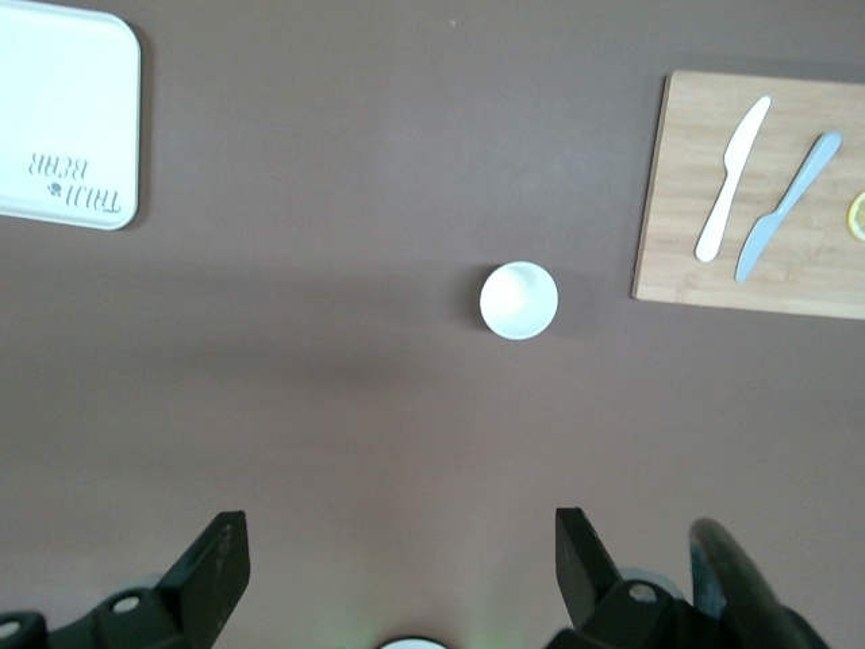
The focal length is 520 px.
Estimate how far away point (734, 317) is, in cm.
59.6
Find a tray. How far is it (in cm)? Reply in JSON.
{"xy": [68, 114], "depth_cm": 56.6}
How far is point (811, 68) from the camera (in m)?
0.541
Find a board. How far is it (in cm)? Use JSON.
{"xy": [683, 162], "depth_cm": 55.1}
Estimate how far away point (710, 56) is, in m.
0.541
